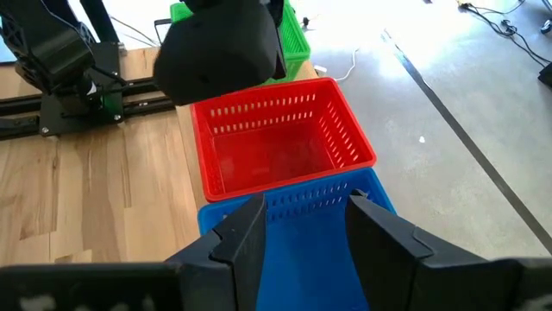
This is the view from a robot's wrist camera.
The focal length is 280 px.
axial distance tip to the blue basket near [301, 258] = 4.7 in.
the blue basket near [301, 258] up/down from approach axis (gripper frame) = Down by 5.1 in.
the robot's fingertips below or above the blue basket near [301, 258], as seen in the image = Above.
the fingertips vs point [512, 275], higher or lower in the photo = Higher.
